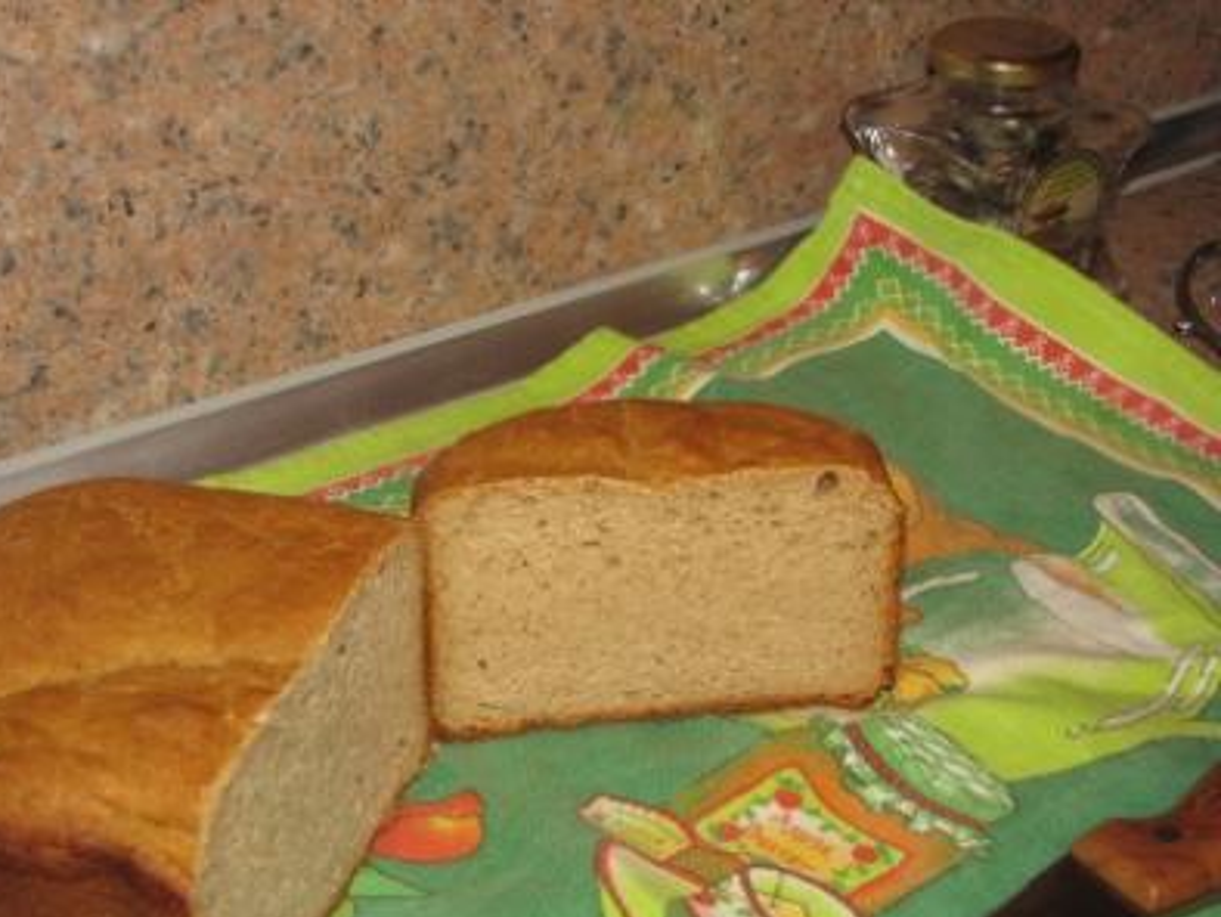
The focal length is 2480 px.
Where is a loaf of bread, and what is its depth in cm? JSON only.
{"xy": [658, 568], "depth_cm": 73.8}
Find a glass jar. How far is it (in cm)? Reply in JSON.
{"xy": [1005, 134], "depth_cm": 87.8}
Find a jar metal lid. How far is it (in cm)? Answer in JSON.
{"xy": [1005, 51], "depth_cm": 84.4}
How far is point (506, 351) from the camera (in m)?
0.874
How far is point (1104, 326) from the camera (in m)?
0.856
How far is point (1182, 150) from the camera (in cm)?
106.9
